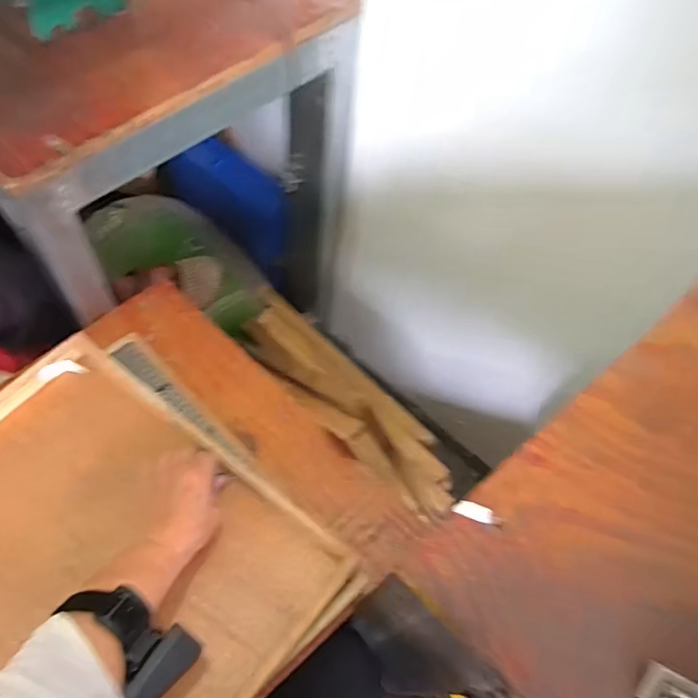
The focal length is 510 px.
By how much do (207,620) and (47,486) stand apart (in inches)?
8.38

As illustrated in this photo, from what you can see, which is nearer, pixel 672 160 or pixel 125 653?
pixel 125 653

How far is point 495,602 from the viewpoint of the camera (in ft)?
0.967

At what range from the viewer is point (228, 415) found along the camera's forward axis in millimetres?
614

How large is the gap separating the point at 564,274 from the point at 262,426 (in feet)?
1.572

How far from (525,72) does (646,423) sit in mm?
522

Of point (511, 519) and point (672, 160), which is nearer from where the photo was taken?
point (511, 519)

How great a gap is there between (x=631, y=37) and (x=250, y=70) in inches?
16.45

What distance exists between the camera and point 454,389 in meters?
0.918

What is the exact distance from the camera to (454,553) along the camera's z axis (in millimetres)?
310

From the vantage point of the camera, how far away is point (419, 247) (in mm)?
903

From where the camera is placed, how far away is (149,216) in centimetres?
110.5

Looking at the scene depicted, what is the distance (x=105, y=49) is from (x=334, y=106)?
32.2 cm

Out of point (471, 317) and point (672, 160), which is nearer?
point (672, 160)

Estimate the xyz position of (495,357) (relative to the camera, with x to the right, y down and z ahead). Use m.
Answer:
(0.227, 0.025, 0.868)

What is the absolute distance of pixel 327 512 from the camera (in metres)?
0.557

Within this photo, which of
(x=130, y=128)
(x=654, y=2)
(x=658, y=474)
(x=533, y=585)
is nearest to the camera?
(x=533, y=585)

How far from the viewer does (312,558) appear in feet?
1.423

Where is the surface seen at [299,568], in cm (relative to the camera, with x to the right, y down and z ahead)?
(-4.4, 19.8, 42.9)

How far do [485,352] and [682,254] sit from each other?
0.273 m

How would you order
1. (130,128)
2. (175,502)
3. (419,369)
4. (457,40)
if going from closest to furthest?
(175,502) < (130,128) < (457,40) < (419,369)

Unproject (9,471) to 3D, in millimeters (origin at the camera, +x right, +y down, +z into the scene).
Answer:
(-350, 126, 472)

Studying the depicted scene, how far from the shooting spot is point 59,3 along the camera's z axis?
0.622 m
